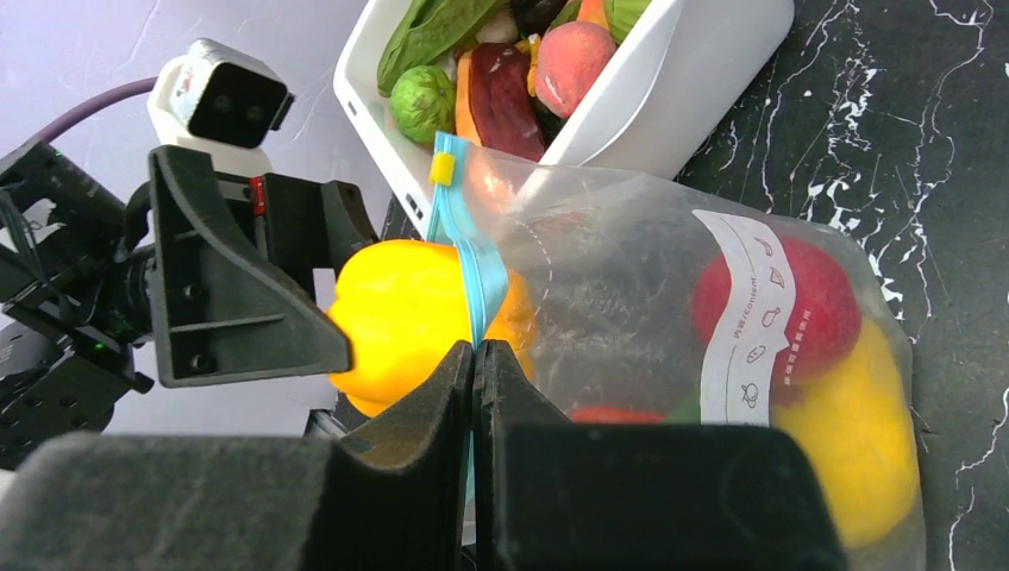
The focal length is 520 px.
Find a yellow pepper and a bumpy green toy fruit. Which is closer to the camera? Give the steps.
Yellow pepper: at (401, 315), depth ≈ 19.1 cm
Bumpy green toy fruit: at (421, 100), depth ≈ 48.3 cm
Compare the depths: 19.1 < 48.3
Answer: yellow pepper
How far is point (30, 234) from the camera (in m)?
0.24
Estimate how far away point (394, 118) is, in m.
0.51
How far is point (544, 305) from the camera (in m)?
0.18
